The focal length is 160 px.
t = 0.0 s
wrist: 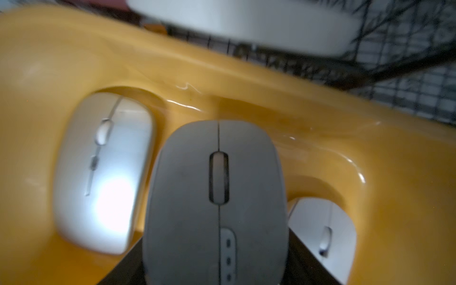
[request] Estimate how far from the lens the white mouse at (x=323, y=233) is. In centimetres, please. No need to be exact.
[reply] 11 centimetres
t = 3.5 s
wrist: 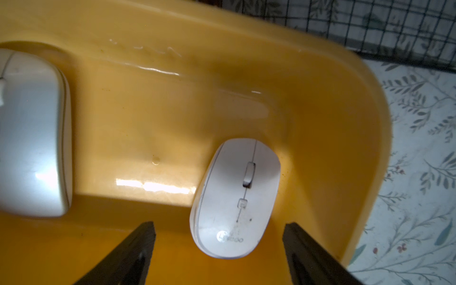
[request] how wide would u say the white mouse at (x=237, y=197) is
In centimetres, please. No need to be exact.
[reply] 6 centimetres
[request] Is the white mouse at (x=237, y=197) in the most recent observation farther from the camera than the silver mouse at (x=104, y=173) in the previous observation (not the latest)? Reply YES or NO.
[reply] YES
